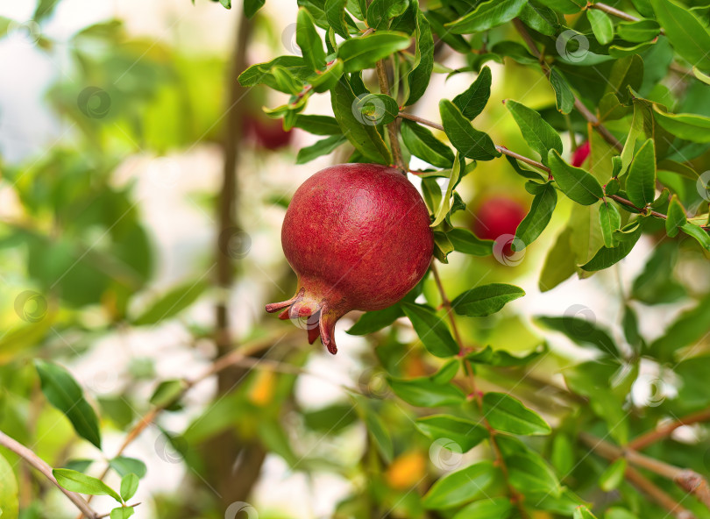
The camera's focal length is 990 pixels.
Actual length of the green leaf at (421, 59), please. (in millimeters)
Somewhere around 50 millimeters.
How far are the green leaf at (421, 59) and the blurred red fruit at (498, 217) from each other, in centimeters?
Around 51.6 centimeters, point to point.
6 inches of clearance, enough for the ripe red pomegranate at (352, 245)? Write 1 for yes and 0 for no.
1
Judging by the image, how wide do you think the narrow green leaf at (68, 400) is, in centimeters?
About 1.9 centimeters across.
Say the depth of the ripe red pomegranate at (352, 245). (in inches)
Close to 19.5 inches.
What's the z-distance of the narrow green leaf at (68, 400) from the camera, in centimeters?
About 61.7 centimeters from the camera.
